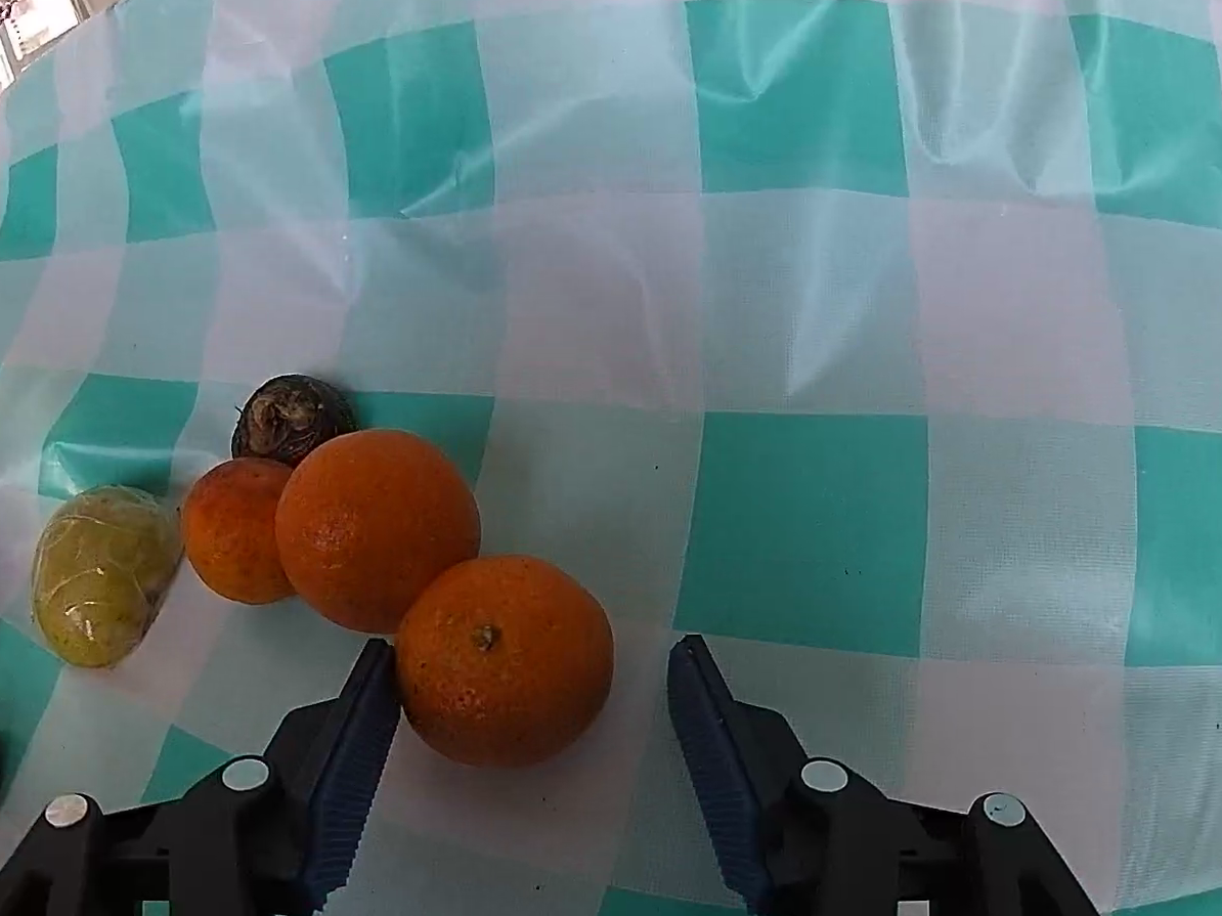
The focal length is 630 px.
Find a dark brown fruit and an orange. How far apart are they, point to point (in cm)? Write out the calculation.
Dark brown fruit: pixel (293, 415), depth ≈ 16.5 cm
Orange: pixel (504, 650), depth ≈ 10.2 cm
Difference across the image ≈ 7.9 cm
Depth difference = 16.5 - 10.2 = 6.3 cm
Distance = √(difference across the image² + depth difference²) = √(7.9² + 6.3²) = 10.1 cm
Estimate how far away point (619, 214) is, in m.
0.152
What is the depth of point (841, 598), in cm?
12.5
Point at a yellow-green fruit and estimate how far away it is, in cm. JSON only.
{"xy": [105, 557], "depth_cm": 14.9}
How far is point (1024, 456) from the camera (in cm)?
11.2
